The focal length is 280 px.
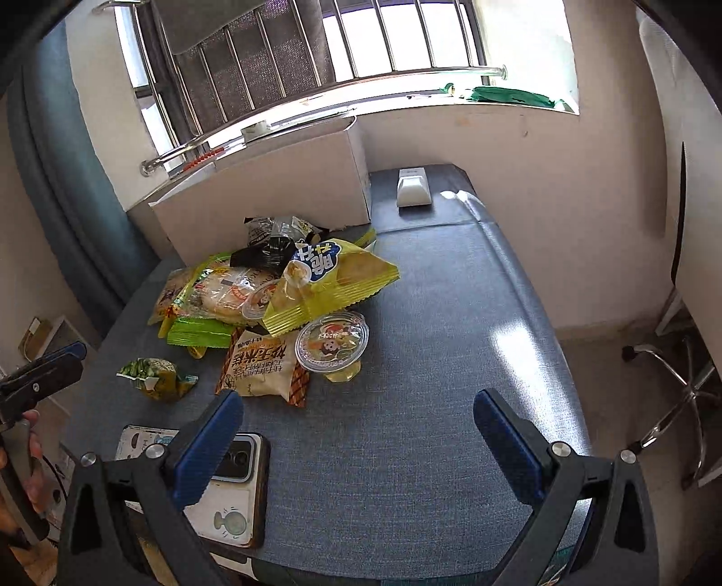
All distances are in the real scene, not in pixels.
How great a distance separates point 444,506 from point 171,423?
211 millimetres

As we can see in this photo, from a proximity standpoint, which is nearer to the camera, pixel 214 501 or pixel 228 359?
pixel 214 501

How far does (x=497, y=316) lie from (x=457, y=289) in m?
0.04

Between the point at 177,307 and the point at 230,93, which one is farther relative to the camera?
the point at 230,93

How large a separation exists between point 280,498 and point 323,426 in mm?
54

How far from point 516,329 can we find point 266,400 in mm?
185

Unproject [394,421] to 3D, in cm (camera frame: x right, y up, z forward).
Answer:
(2.3, -6.5, 15.4)

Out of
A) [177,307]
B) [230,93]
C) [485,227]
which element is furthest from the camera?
[230,93]

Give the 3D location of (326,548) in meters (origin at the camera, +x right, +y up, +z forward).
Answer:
(-0.016, -0.125, 0.106)

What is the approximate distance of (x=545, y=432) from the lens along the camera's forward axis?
0.12 m

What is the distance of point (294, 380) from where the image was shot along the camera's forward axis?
0.18m

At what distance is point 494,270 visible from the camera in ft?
0.73

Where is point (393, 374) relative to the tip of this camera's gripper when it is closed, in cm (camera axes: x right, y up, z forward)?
(2.3, -0.4, 4.8)

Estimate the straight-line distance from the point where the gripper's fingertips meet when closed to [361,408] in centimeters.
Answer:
4.3

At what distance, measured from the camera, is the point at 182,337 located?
0.21m

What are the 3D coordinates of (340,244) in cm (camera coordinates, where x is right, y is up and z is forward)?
(-1.1, 4.9, 19.8)

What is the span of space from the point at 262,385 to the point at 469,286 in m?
0.18

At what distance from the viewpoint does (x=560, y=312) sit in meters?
0.69

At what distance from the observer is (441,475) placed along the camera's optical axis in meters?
0.12

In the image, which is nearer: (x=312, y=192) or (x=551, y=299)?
(x=312, y=192)

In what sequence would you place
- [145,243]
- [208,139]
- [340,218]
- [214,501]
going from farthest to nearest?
[208,139]
[145,243]
[340,218]
[214,501]

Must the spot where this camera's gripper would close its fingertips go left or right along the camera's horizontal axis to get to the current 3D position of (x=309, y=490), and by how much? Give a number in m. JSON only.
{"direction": "left", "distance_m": 0.027}

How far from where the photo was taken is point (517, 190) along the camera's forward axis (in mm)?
469

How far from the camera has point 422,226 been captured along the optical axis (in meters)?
0.30

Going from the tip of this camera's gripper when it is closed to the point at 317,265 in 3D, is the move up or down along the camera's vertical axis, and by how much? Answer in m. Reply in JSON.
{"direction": "up", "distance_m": 0.070}

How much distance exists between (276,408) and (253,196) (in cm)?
24.3

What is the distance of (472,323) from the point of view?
189 millimetres
